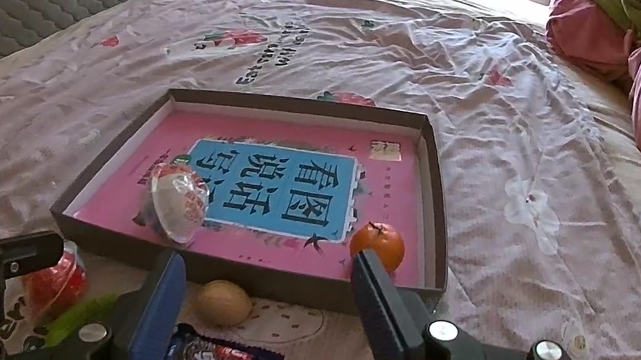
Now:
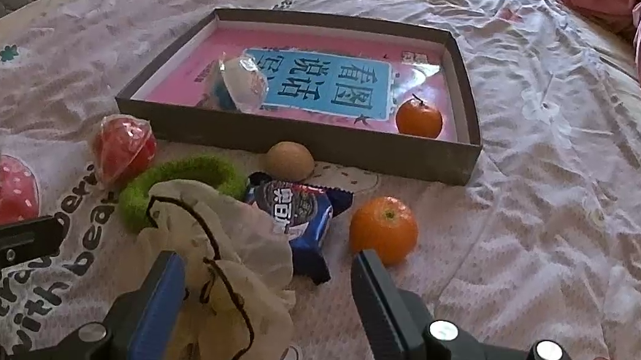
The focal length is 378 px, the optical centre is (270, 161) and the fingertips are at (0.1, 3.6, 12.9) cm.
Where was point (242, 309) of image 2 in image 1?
out of view
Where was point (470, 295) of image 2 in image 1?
out of view
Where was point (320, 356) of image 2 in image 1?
out of view
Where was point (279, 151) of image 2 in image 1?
[210, 296]
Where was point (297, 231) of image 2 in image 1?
out of view
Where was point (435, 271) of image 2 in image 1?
out of view
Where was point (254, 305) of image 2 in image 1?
out of view
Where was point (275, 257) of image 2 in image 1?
out of view
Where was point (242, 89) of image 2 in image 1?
[174, 215]
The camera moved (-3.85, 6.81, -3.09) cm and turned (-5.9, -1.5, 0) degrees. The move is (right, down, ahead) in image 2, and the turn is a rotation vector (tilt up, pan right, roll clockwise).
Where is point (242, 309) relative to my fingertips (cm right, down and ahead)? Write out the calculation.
In image 1: out of view, so can't triangulate
Estimated depth ≈ 15.1 cm
Right of the camera ≈ -1.2 cm
Down from the camera ≈ 6.2 cm
Offset = (right, down, depth) − fingertips = (-1.2, 6.2, 15.1) − (0.1, 3.6, 12.9) = (-1.3, 2.6, 2.2) cm
Between the fingers? no
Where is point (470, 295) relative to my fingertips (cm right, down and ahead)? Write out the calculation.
In image 1: out of view, so can't triangulate
Estimated depth ≈ 18.5 cm
Right of the camera ≈ 11.4 cm
Down from the camera ≈ 7.7 cm
Offset = (right, down, depth) − fingertips = (11.4, 7.7, 18.5) − (0.1, 3.6, 12.9) = (11.3, 4.1, 5.6) cm
Between the fingers? no
